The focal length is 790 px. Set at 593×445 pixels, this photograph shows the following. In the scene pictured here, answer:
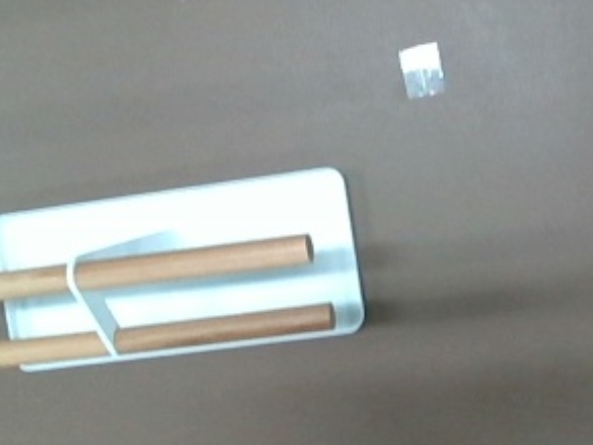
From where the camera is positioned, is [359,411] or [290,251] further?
[359,411]

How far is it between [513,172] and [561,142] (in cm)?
3.5

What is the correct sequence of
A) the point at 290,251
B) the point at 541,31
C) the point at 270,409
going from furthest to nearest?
the point at 270,409, the point at 541,31, the point at 290,251

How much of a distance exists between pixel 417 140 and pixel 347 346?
5.52 inches

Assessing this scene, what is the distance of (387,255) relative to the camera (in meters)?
0.497

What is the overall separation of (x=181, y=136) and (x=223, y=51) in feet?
0.201

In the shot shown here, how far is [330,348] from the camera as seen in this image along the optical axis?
51.2cm

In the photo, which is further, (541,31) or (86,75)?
(86,75)

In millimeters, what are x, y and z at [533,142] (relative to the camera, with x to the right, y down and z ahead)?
(146, -49, 471)

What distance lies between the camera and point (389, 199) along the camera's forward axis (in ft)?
1.619

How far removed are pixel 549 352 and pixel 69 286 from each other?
0.286 metres

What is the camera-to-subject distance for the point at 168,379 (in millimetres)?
537

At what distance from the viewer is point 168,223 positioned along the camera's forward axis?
20.59 inches

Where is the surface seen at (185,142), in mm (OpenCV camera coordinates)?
(-70, -52, 518)

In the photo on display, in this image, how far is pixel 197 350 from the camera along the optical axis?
530 millimetres

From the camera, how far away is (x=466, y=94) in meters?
0.476

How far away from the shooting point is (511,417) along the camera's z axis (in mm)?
490
